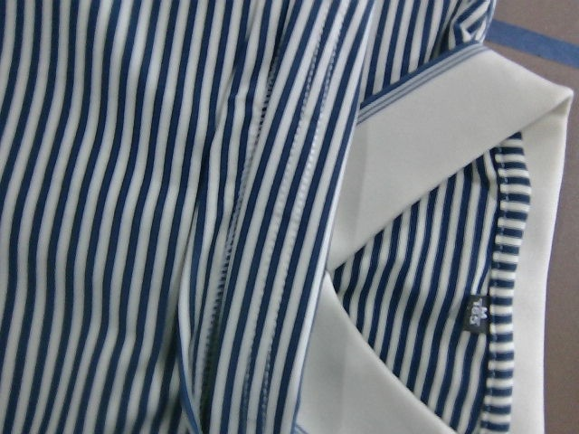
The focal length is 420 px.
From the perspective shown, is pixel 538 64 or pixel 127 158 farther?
pixel 538 64

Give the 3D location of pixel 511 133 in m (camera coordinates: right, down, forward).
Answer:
(0.083, -0.031, 0.157)

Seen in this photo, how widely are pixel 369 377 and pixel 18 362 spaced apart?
120mm

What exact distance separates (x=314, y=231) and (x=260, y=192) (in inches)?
0.90

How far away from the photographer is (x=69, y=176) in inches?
5.48

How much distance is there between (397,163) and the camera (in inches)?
6.18

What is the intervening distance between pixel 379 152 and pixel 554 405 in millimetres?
131

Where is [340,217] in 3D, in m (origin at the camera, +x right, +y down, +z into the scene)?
(0.018, 0.001, 0.155)

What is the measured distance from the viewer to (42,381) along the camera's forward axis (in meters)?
0.138

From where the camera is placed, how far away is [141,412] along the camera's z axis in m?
0.141

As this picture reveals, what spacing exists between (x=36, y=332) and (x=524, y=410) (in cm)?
17.9

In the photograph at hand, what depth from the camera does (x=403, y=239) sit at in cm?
16.0

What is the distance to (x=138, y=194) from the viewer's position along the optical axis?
5.61 inches

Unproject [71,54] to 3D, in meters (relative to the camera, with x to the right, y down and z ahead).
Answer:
(-0.074, -0.054, 0.140)

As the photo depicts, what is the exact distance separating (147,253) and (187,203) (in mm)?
21

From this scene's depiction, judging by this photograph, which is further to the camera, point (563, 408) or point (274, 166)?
point (563, 408)

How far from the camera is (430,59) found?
0.163 meters

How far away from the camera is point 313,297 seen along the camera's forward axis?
138mm

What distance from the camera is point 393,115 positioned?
0.517 ft

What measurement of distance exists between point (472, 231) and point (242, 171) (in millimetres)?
91
